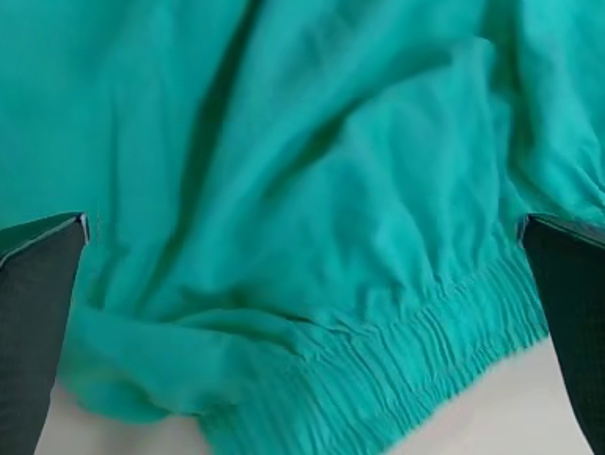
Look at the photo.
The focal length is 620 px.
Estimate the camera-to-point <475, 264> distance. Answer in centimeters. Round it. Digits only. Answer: 18
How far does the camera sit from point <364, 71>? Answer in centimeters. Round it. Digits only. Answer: 18
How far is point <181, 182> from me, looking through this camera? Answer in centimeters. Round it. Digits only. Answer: 15
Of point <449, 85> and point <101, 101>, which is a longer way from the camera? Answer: point <449, 85>
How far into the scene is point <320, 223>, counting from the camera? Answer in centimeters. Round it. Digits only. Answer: 16
